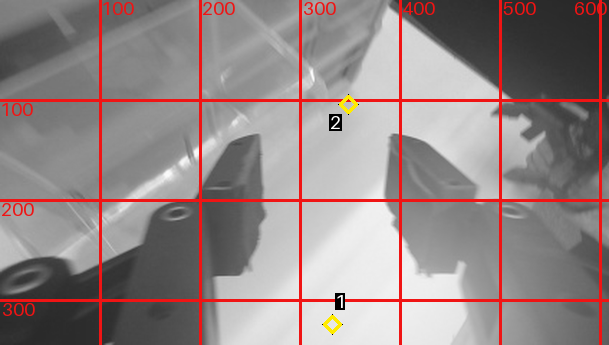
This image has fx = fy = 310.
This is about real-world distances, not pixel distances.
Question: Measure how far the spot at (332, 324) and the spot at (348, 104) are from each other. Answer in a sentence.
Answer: The distance of the spot at (332, 324) from the spot at (348, 104) is about 31.8 cm.

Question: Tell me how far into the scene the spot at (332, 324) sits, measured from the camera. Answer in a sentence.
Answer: The z-distance from the camera to the spot at (332, 324) is 36.7 cm.

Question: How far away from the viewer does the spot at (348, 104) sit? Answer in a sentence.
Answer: The picture puts the spot at (348, 104) at a depth of 49.7 cm.

